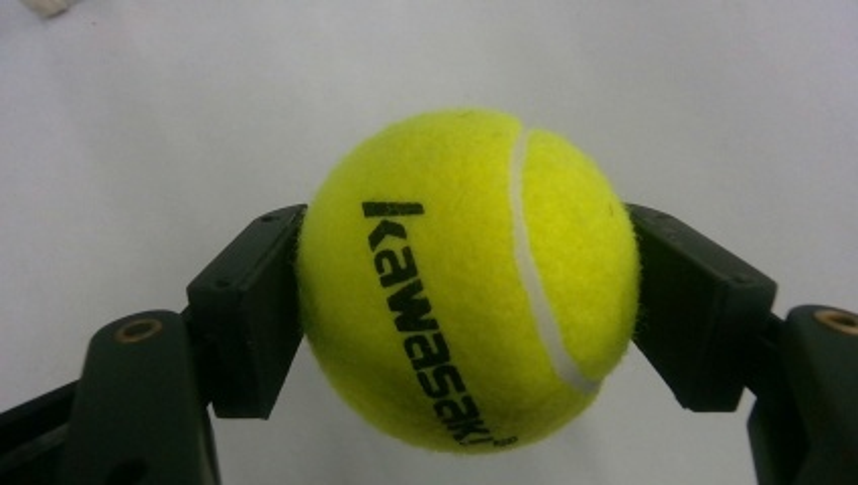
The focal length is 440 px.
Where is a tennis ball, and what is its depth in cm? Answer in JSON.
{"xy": [466, 267], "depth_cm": 6.7}
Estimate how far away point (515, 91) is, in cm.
16.1
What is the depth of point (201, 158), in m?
0.16
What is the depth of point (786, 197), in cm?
15.9
